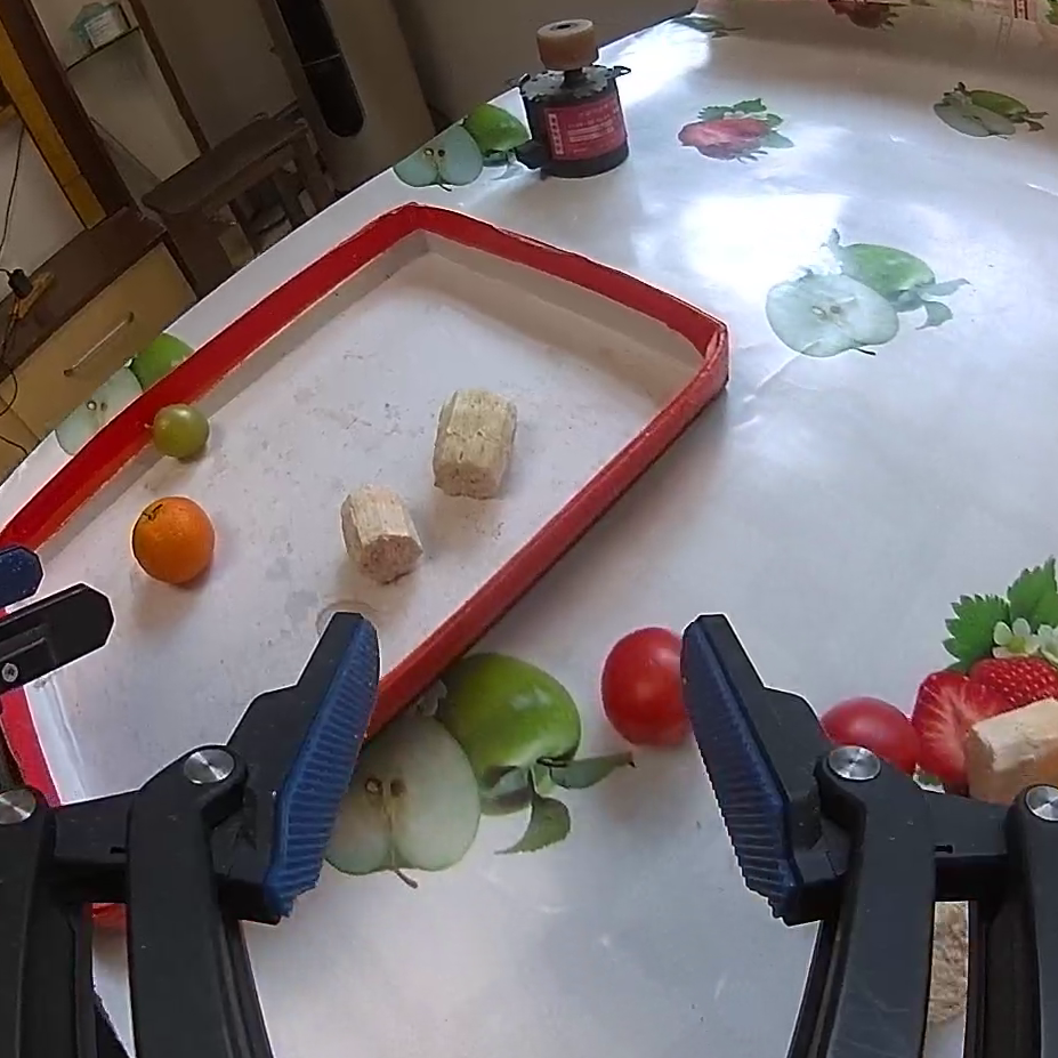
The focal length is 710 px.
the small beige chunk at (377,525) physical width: 2.4 centimeters
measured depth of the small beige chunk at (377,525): 23.0 centimeters
